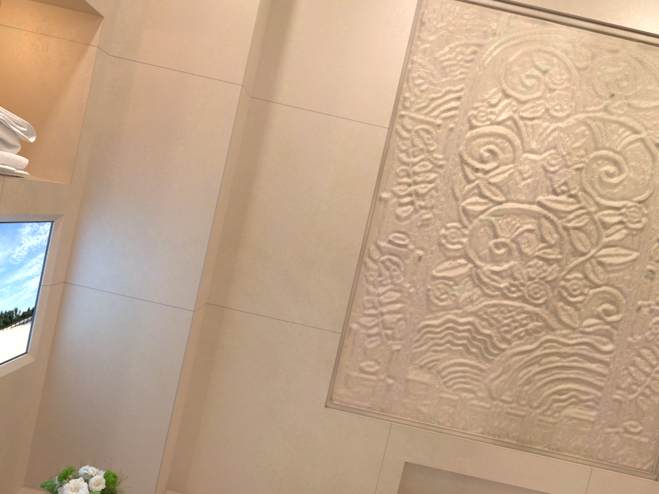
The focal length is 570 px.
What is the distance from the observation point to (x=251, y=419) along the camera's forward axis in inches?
69.6

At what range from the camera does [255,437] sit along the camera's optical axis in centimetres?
177

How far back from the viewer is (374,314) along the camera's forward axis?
69.8 inches

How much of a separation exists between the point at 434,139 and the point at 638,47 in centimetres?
67

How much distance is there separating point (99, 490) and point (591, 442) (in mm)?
1437

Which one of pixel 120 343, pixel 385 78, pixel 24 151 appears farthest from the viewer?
pixel 385 78

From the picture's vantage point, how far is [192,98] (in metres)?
1.57

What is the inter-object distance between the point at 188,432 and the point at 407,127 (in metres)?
1.16

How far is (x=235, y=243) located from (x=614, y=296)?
1179 millimetres

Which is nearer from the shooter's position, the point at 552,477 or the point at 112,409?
the point at 112,409

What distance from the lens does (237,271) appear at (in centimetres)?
174

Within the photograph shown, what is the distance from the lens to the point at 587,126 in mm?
1742

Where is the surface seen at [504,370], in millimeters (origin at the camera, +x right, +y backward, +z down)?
(549, -1786, 388)

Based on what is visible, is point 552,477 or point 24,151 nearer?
point 24,151

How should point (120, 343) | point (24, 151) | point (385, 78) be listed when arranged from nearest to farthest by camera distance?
point (24, 151)
point (120, 343)
point (385, 78)

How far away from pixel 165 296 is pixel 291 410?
1.74ft

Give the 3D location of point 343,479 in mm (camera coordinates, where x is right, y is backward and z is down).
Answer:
(45, -1777, 724)

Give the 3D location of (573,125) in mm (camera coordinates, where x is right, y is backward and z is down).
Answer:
(743, -1741, -372)

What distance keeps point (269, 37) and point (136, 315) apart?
2.95ft

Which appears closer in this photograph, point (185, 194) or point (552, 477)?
point (185, 194)

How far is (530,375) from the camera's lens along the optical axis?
1783 millimetres

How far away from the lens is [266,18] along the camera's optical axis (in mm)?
1674

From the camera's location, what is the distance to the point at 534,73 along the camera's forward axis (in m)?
1.73
